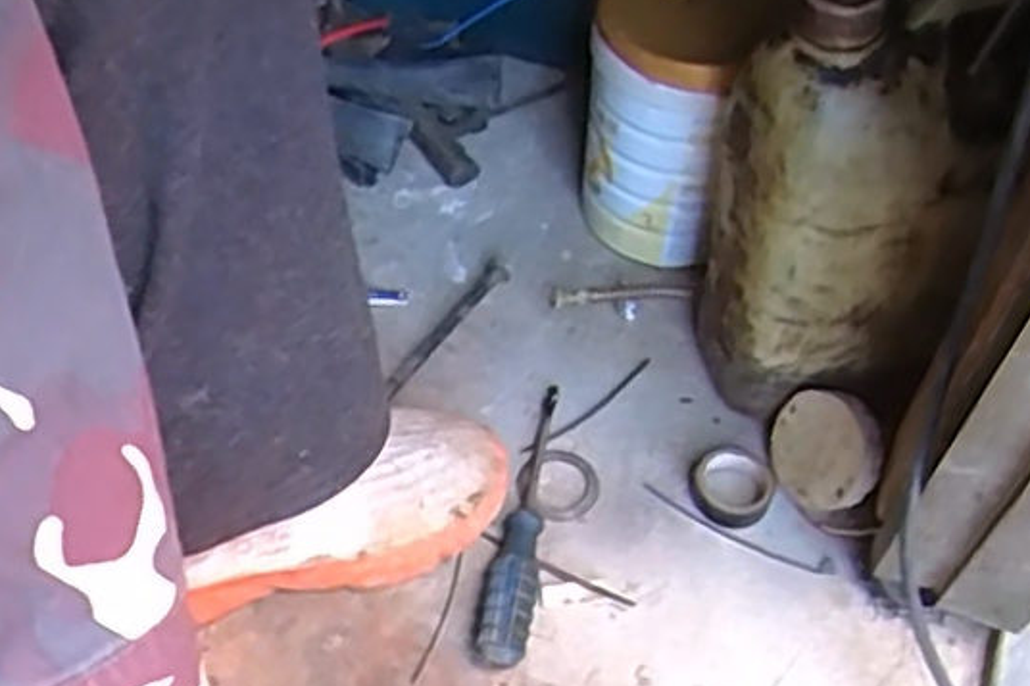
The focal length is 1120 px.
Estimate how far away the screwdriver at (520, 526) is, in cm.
66.1
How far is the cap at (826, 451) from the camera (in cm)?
65.3
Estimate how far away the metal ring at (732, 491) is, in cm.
66.7
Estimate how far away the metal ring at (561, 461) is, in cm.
68.9
